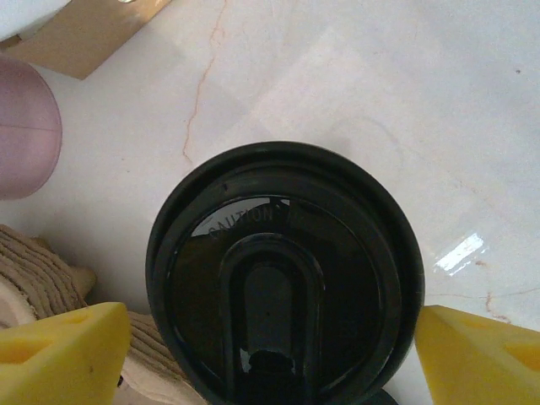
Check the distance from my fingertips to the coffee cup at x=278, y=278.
1.3 cm
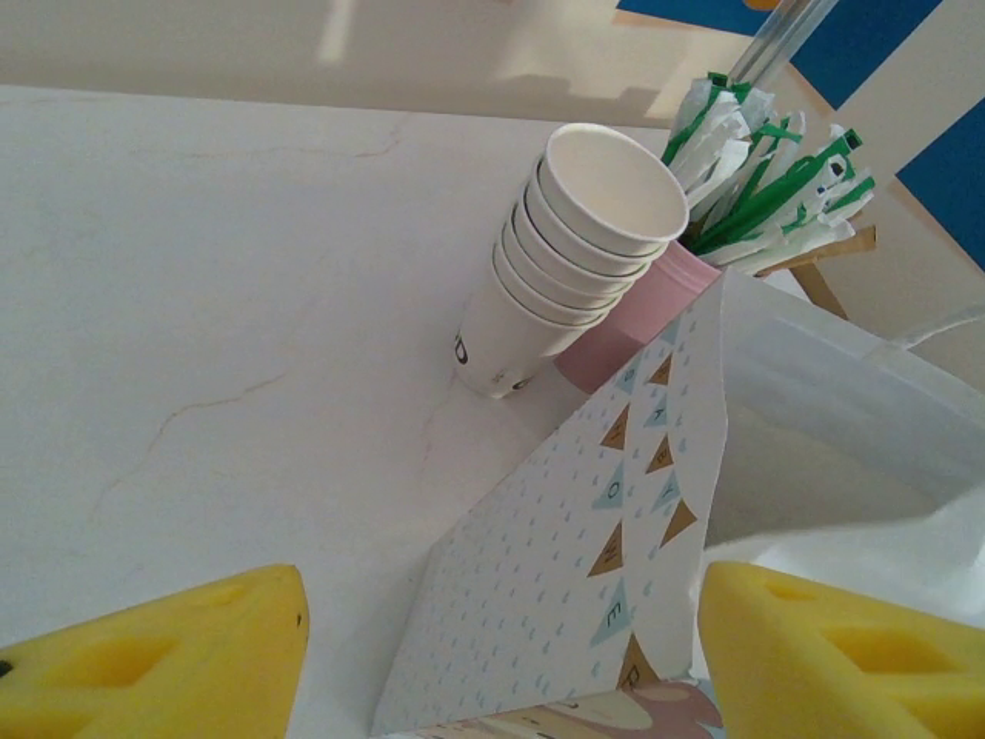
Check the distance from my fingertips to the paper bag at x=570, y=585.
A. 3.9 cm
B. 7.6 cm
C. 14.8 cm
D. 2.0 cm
B
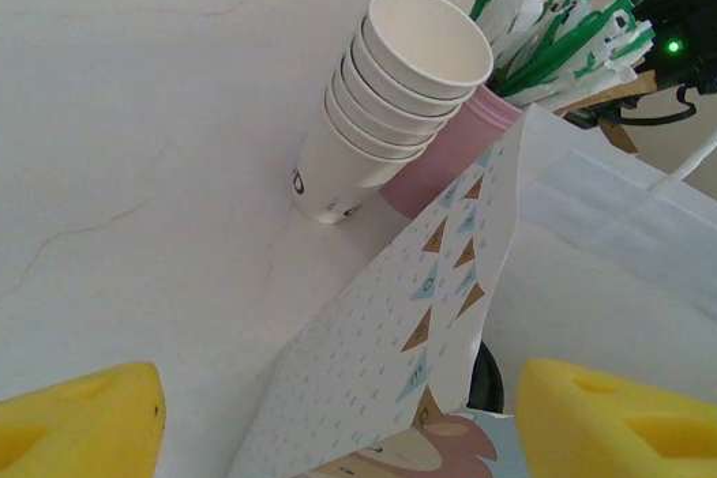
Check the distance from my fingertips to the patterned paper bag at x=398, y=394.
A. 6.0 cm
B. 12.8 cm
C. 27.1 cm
A
